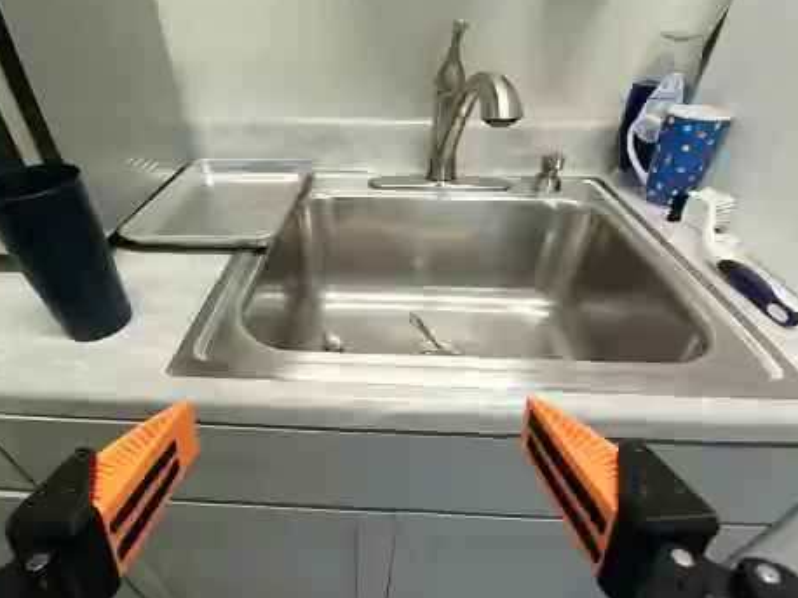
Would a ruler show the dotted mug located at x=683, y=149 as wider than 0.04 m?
yes
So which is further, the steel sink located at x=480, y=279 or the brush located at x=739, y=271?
Of the steel sink located at x=480, y=279 and the brush located at x=739, y=271, the one with the larger depth is the steel sink.
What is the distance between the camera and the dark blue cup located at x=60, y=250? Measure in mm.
From the viewpoint of this photo, the dark blue cup located at x=60, y=250 is 392 mm away.
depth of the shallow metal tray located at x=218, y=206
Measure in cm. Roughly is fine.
Along the camera's viewing axis, the shallow metal tray located at x=218, y=206 is 72 cm out.
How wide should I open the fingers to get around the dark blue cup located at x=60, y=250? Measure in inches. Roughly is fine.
To fit around the dark blue cup located at x=60, y=250, the fingers should spread 3 in.
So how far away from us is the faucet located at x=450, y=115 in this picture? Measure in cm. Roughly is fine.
The range from the camera to the faucet located at x=450, y=115 is 67 cm.
